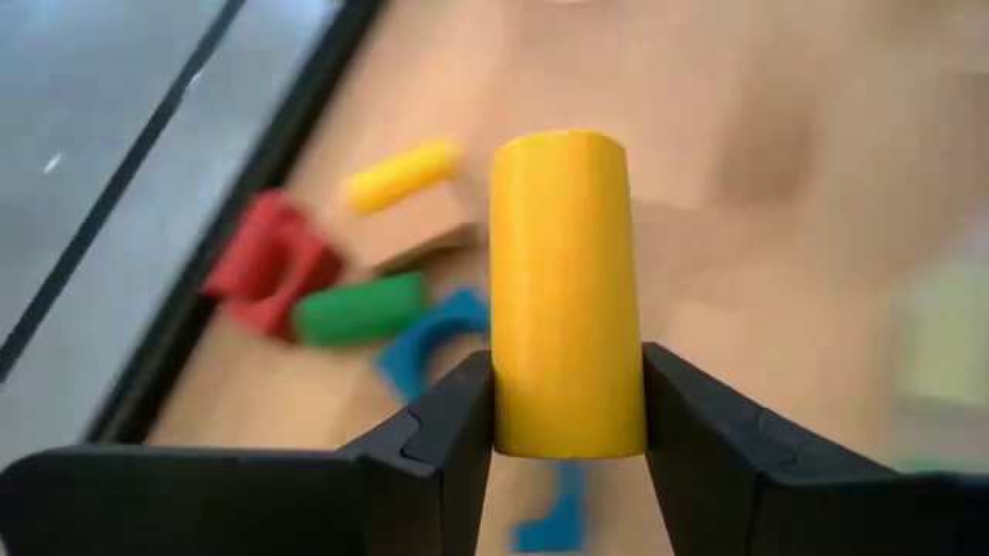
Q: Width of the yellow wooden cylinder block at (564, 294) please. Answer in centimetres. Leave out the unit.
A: 2.8
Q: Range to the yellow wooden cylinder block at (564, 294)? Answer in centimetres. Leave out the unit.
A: 8.9
